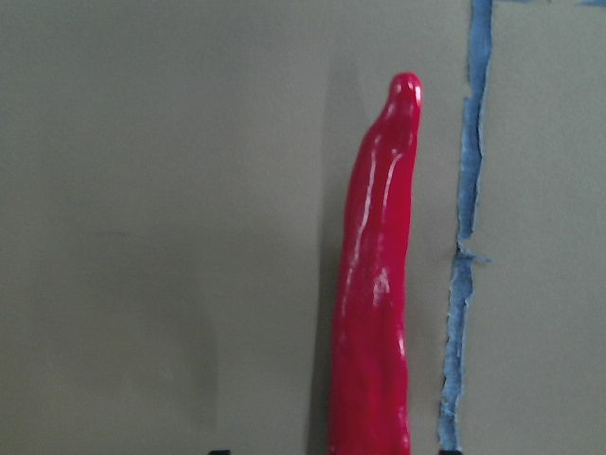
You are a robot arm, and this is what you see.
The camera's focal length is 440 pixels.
As far as I can tell, the surface at (20, 374) is 19 cm from the camera.
The estimated depth of the surface at (31, 199) from the camera is 19 cm.
Measured point to point, the surface at (20, 374) and the surface at (97, 162) are 10 cm apart.
Looking through the camera, the surface at (97, 162) is about 19 cm away.
The scene depth at the surface at (166, 353) is 18 cm.
The scene depth at the surface at (517, 195) is 18 cm.
As for the surface at (370, 249) and the surface at (280, 221), the farther away is the surface at (280, 221).
